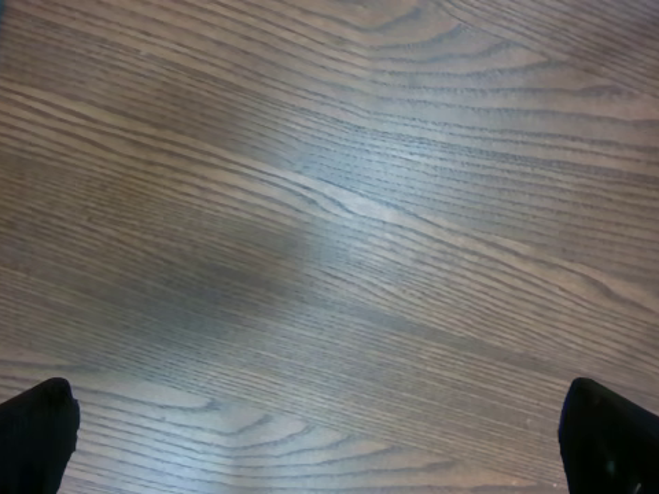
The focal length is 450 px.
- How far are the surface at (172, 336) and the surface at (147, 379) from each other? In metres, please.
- roughly 0.034m
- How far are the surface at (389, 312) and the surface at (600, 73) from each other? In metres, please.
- roughly 0.211m
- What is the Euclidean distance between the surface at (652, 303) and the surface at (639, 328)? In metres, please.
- roughly 0.020m
